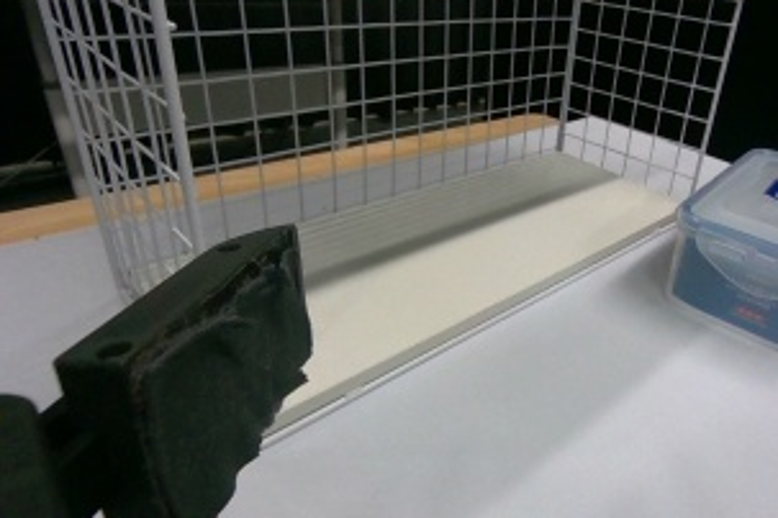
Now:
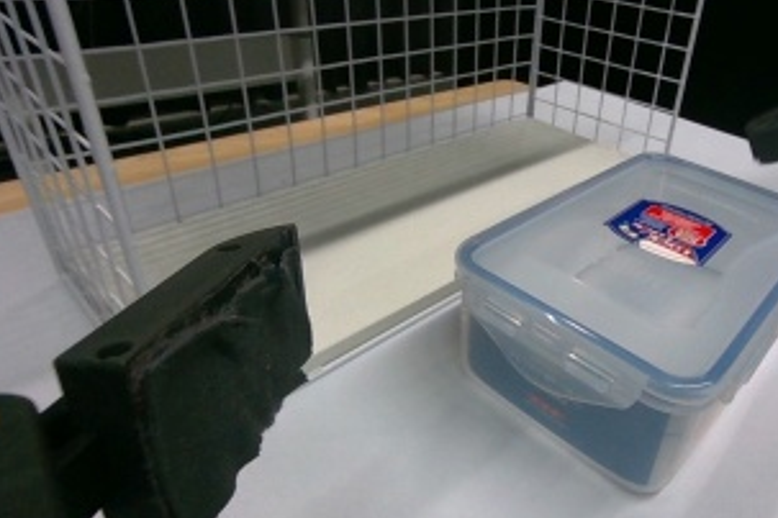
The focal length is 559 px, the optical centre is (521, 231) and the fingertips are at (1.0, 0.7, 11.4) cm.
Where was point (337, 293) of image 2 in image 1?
[378, 316]
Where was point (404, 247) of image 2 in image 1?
[441, 274]
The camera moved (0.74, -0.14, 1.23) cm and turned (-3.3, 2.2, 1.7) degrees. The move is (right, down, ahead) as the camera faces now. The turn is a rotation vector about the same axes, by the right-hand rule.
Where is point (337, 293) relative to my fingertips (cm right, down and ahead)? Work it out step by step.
Match in image 1: (378, 316)
Lens distortion: small
Corrected for the turn = (378, 316) rotated by (3.3, -2.2, -1.7) degrees = (358, 289)
Parallax in x = 358 - 337 = 21 px
Pixels from centre = 358 - 521 = -163 px
Depth = (focal length * move right - pixels from centre * move ahead) / parallax = (559 * 0.74 - (-163) * 1.23) / 21 = (413.66 - (-200.49)) / 21 = 614.15 / 21 = 29.2 cm
Right of the camera = (x - centre x) * depth / focal length = (337 - 521) * 29.2 / 559 = -9.6 cm
Down from the camera = (y - centre y) * depth / focal length = (293 - 231) * 29.2 / 559 = 3.2 cm
From the fingertips = (right, down, depth) - fingertips = (-9.6, 3.2, 29.2) - (1.0, 0.7, 11.4) = (-10.6, 2.5, 17.8) cm
Would closing now pinch that exact spot? no
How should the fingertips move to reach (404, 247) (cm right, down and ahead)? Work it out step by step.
Match in image 1: (441, 274)
Lens distortion: small
Corrected for the turn = (441, 274) rotated by (3.3, -2.2, -1.7) degrees = (420, 245)
Parallax in x = 420 - 404 = 16 px
Pixels from centre = 420 - 521 = -101 px
Depth = (focal length * move right - pixels from centre * move ahead) / parallax = (559 * 0.74 - (-101) * 1.23) / 16 = (413.66 - (-124.23)) / 16 = 537.89 / 16 = 33.6 cm
Right of the camera = (x - centre x) * depth / focal length = (404 - 521) * 33.6 / 559 = -7.0 cm
Down from the camera = (y - centre y) * depth / focal length = (247 - 231) * 33.6 / 559 = 1.0 cm
From the fingertips = (right, down, depth) - fingertips = (-7.0, 1.0, 33.6) - (1.0, 0.7, 11.4) = (-8.0, 0.3, 22.2) cm
Would closing now pinch that exact spot? no
